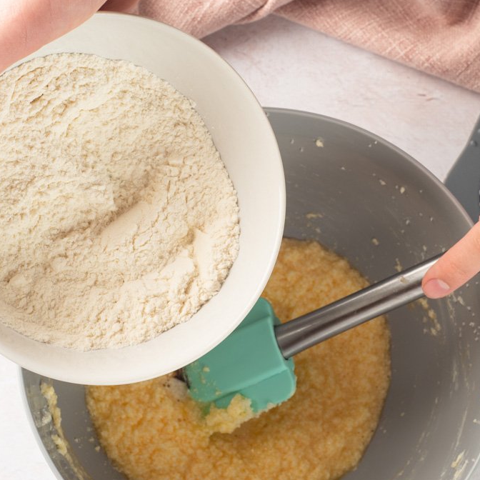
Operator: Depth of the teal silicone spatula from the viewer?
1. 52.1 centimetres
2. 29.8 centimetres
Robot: 1
